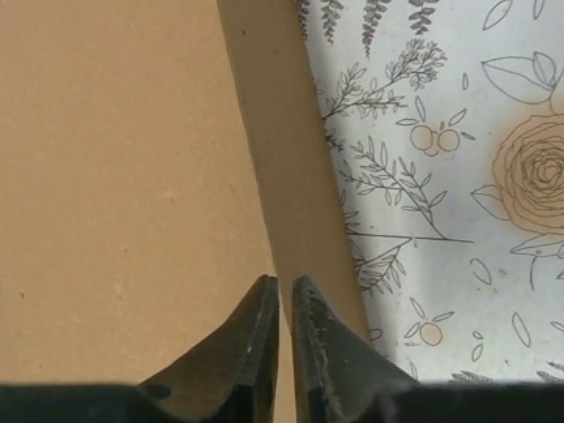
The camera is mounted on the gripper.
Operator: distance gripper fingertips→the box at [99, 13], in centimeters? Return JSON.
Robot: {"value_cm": 14.4}
